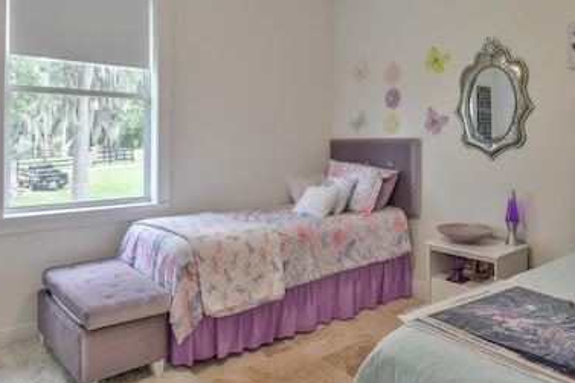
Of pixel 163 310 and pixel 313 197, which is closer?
pixel 163 310

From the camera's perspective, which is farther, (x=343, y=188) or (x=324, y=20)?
(x=324, y=20)

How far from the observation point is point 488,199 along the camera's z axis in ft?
10.5

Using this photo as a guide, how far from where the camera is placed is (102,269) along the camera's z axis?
305 cm

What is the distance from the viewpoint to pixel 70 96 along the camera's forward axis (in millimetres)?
3321

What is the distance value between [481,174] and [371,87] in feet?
4.38

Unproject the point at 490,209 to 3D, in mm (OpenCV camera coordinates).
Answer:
(1453, 130, 3197)

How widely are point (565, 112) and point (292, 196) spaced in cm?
235

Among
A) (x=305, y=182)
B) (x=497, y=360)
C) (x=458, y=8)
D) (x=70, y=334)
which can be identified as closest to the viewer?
(x=497, y=360)

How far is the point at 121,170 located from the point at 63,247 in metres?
0.63

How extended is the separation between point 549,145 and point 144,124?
2863 millimetres

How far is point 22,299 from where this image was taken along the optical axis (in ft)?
10.5

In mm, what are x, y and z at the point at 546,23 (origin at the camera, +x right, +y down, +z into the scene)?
(1683, -1085, 2740)

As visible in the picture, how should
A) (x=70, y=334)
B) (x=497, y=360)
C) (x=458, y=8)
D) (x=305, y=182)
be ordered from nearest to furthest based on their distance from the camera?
(x=497, y=360)
(x=70, y=334)
(x=458, y=8)
(x=305, y=182)

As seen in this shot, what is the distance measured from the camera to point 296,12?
420 cm

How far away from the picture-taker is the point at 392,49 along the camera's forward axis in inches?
150

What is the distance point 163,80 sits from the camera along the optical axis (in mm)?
3531

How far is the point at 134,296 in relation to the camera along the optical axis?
2.58 meters

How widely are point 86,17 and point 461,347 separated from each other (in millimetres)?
3126

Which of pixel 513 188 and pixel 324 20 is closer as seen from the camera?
pixel 513 188

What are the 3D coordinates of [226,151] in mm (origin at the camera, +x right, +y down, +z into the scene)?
(-485, -341, 3927)

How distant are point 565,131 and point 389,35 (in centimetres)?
172

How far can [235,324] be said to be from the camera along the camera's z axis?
2.92 meters
